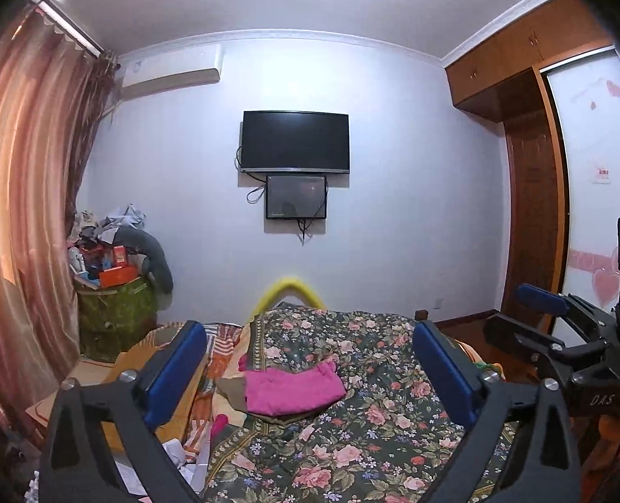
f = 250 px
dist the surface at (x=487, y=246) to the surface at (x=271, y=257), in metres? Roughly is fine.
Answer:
2.02 metres
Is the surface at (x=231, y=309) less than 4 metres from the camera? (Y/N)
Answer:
Y
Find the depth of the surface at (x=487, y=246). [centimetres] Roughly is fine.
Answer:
201 centimetres
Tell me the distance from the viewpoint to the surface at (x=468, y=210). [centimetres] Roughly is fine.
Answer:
192 centimetres
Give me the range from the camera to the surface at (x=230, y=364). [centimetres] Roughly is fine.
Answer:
80 centimetres
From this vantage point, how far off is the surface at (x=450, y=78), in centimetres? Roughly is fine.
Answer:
166 centimetres
